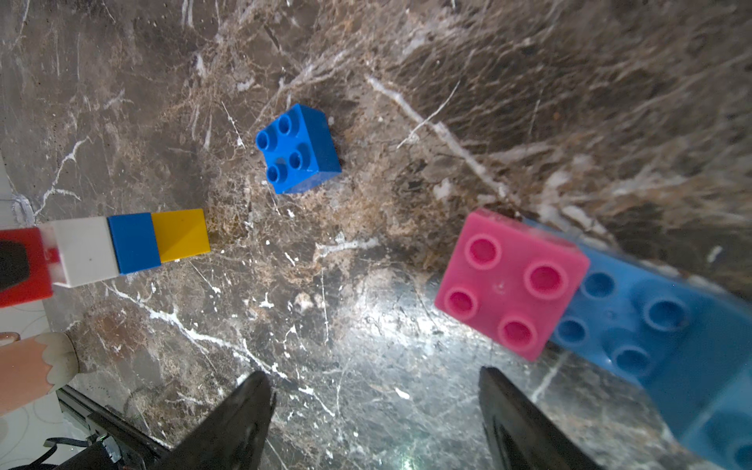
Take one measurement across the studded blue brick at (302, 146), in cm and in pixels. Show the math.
Physical size ≈ 3.6 cm
Edges: (265, 159), (331, 137)
Apparent size = √((331 − 265)² + (159 − 137)²) = 70 px
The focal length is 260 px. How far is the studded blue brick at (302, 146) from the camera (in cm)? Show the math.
Distance = focal length × physical size ÷ apparent size = 260 × 3.6 ÷ 70 = 13.4 cm
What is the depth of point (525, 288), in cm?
7.3
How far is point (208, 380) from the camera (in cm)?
24.3
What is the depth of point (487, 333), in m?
0.080
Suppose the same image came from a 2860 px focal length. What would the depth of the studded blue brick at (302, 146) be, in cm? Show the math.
Distance = focal length × physical size ÷ apparent size = 2860 × 3.6 ÷ 70 = 147.1 cm
